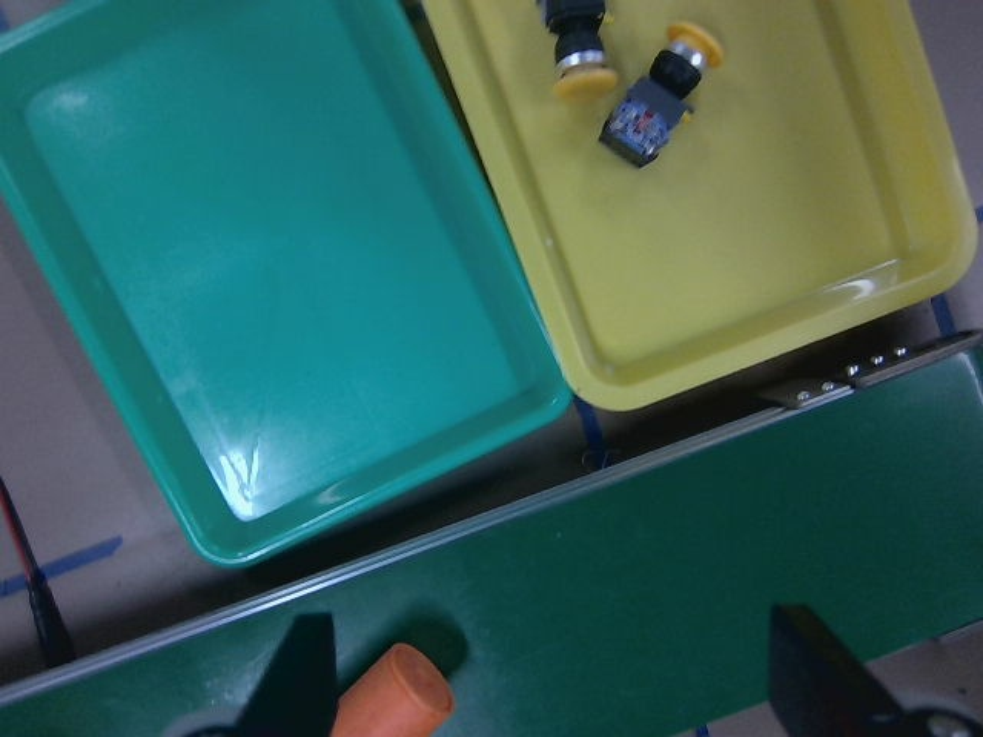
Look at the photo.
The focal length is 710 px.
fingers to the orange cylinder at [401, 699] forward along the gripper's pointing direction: 0.194 metres
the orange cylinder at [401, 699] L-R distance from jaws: 0.061 metres to the left
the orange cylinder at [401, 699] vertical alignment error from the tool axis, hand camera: 0.130 metres down
